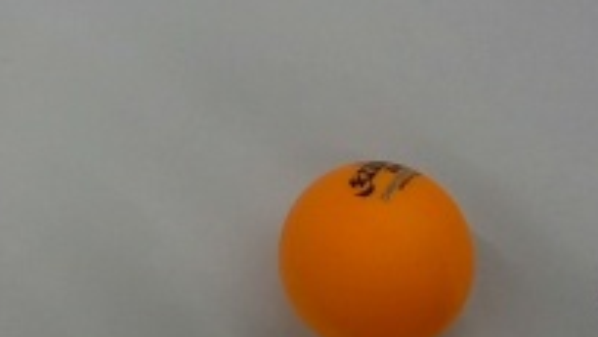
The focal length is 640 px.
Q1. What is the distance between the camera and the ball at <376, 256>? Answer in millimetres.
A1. 120 millimetres

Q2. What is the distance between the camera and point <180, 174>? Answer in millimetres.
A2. 165 millimetres

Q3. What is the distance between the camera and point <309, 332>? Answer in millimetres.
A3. 148 millimetres

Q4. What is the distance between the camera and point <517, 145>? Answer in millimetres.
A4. 175 millimetres

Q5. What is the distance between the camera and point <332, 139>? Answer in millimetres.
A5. 173 millimetres

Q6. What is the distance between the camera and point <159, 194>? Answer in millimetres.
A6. 162 millimetres

